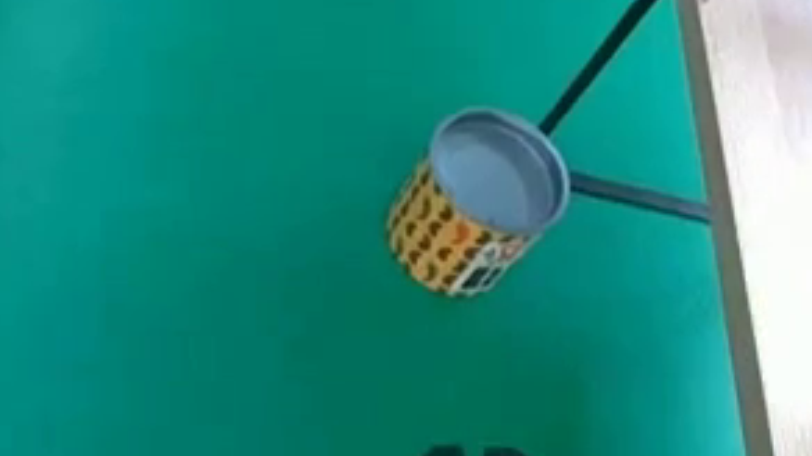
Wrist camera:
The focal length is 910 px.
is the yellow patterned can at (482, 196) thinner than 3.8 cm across No.
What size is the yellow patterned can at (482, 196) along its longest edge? 8.3 cm.
